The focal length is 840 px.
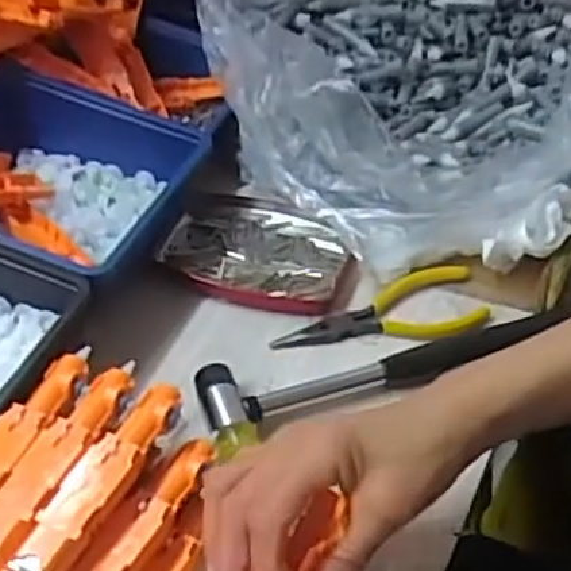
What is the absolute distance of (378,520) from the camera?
12.89 inches

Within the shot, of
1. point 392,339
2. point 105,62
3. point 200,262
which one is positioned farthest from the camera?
point 105,62

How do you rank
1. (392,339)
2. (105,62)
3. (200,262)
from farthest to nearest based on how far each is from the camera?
(105,62), (200,262), (392,339)

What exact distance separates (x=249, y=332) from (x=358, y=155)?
13.2 cm

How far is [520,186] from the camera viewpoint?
525 mm

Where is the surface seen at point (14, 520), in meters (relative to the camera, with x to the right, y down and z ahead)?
(-0.121, 0.104, 0.360)

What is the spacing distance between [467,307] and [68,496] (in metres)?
0.27

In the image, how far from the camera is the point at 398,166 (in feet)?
1.71

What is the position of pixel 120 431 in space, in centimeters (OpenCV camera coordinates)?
(-7.8, 7.0, 39.2)

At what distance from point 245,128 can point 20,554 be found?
1.075ft

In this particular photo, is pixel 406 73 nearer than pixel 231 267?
No

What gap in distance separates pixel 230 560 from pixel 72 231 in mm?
292

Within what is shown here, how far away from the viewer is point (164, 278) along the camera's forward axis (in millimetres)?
535

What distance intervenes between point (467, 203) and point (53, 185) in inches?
10.85

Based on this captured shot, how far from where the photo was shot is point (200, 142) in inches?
22.26

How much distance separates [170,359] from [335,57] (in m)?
0.27

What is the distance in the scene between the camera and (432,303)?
0.52 meters

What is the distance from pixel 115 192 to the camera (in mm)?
583

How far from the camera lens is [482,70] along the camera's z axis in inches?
24.82

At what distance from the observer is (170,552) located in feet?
1.27

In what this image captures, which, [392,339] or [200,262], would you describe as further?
[200,262]

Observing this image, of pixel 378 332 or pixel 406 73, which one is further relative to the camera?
pixel 406 73

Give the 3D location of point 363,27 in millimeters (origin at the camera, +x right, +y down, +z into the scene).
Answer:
(56, -185, 646)
